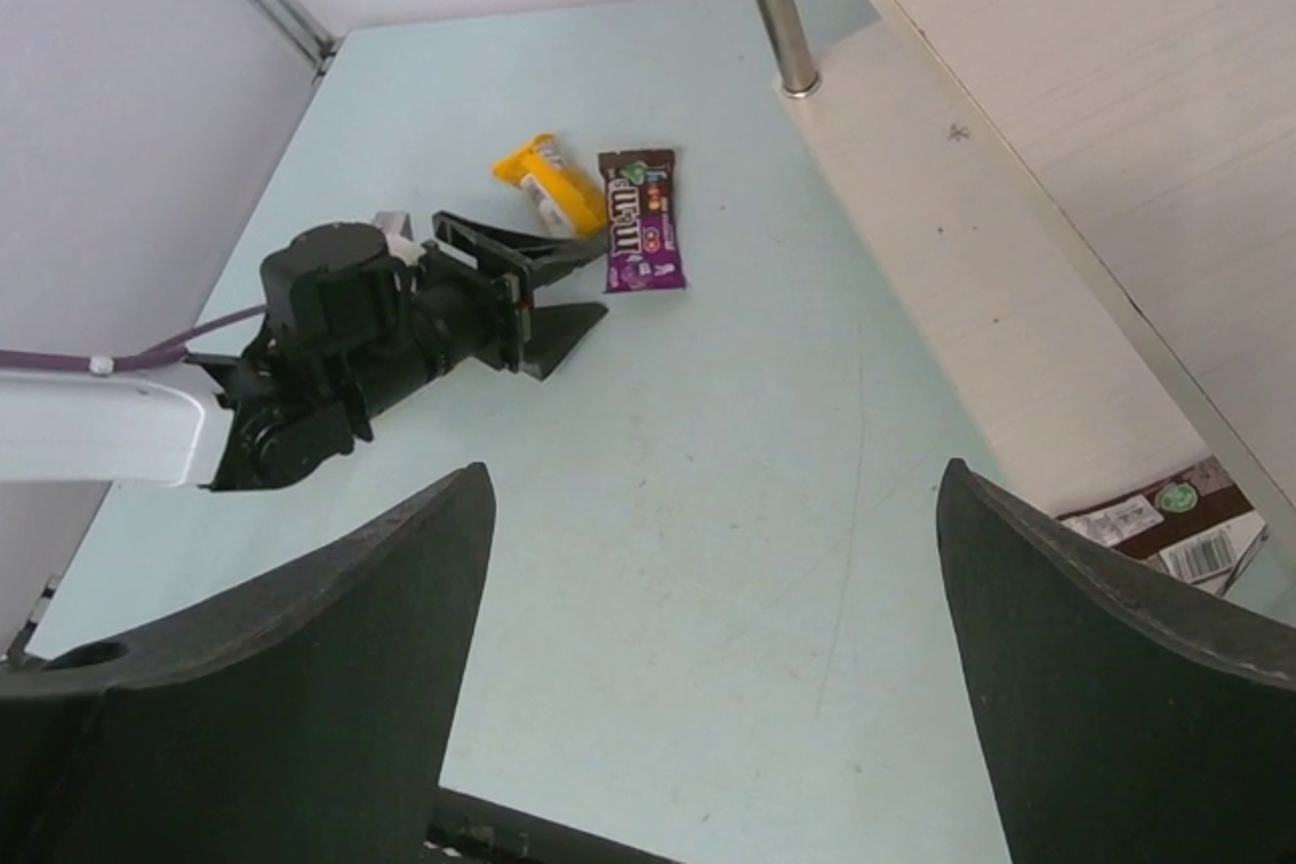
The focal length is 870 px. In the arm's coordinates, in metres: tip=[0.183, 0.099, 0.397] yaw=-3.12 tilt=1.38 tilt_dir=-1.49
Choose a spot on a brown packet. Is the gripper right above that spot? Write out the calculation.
Brown packet: pixel (1178, 519)
Spot straight below the gripper: (939, 725)
Gap right in the image ≈ 0.131 m
Gap up in the image ≈ 0.079 m
Image right, in the arm's axes = (cos(yaw), sin(yaw)) = (cos(-3.12), sin(-3.12)) = (-1.000, -0.022)
Image up, in the arm's axes = (-sin(yaw), cos(yaw)) = (0.022, -1.000)
Move = gap right * image right + gap up * image up = 0.131 * (-1.000, -0.022) + 0.079 * (0.022, -1.000) = (-0.129, -0.082) m
New position = tip + move = (0.183, 0.099) + (-0.129, -0.082) = (0.054, 0.017) m
Distance to move = sqrt((-0.129)^2 + (-0.082)^2) = 0.153 m
Lined up (within 0.02 m)? 0.153 >= 0.02, so no
